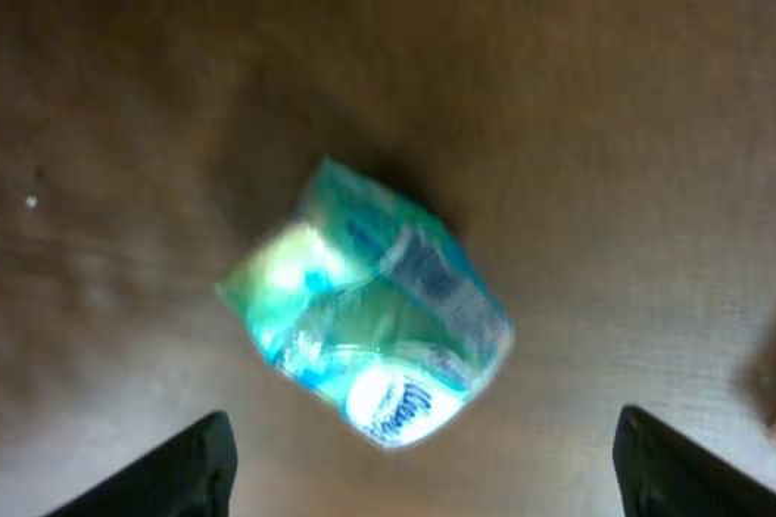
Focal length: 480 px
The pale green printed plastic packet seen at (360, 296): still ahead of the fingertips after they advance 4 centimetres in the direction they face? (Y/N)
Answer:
N
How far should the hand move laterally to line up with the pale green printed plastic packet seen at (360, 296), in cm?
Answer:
left by 1.5 centimetres
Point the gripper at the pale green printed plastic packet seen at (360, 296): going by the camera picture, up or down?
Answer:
up
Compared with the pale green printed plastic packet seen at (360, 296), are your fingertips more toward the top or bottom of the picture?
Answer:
bottom
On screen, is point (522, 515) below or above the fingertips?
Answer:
below
